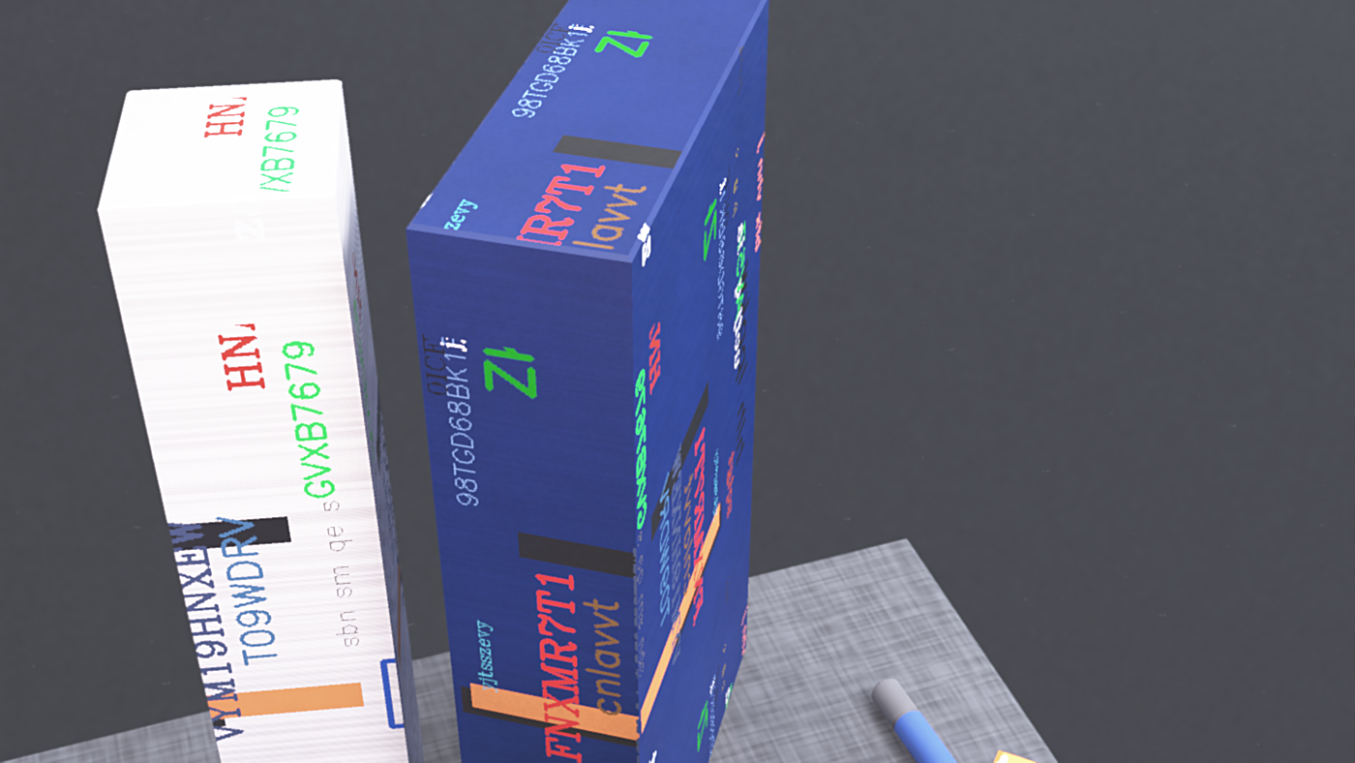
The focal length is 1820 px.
Depth-wise, the spot at pixel (964,176) exceeds the spot at pixel (622,747) by 6.9 ft.
The estimated depth of the spot at pixel (214,150) from the camera is 1.0 ft.
The range from the camera to the spot at pixel (514,655) is 1.2 ft.
The distance from the camera to the spot at pixel (903,29) is 9.2 ft.
The distance of the spot at pixel (622,747) from the spot at pixel (964,176) is about 7.1 ft.
Seen from the camera, the spot at pixel (435,575) lies at a depth of 6.0 ft.
From the lens, the spot at pixel (1023,656) is about 5.7 ft away.
